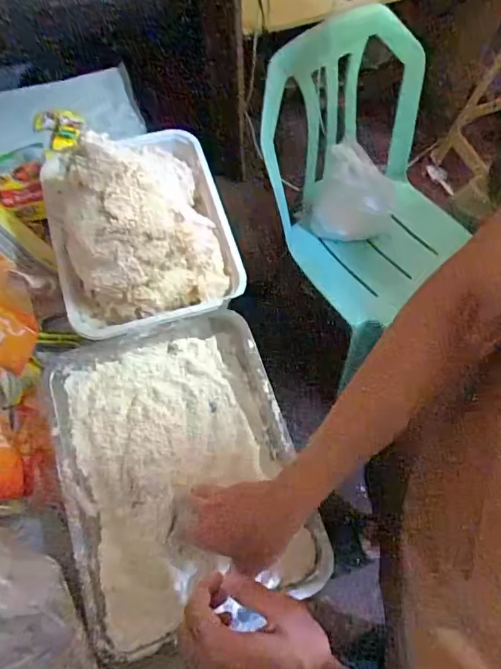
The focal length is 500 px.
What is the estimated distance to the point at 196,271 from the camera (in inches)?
25.87

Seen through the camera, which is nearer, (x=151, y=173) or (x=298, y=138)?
(x=151, y=173)

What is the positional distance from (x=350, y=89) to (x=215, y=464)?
2.816 feet

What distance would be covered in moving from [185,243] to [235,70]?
991 mm

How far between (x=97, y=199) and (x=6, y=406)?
0.921 feet

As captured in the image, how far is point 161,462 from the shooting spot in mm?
603

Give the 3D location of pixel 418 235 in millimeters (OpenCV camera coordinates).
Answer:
(377, -222, 1132)

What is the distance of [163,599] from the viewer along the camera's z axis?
0.540 metres

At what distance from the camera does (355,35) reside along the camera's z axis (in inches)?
37.43

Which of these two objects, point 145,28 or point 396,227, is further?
point 145,28

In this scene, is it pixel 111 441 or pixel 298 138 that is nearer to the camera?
pixel 111 441

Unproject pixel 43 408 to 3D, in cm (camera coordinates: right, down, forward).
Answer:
(-26.2, 9.4, 63.7)

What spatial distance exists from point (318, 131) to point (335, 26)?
224 mm

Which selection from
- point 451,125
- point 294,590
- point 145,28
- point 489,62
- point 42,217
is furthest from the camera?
point 451,125

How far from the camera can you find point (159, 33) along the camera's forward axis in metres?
1.259

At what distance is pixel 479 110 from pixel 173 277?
4.508ft

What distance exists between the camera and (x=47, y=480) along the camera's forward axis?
61.0cm

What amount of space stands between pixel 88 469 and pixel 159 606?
17.1 centimetres

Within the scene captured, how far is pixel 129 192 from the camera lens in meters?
0.564

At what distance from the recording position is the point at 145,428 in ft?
2.036

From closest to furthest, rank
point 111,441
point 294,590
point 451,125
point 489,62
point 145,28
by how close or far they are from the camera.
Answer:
point 294,590, point 111,441, point 145,28, point 489,62, point 451,125

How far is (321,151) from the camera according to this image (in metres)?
1.144

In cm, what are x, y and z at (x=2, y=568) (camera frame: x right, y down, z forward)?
(-22.0, 20.8, 44.7)
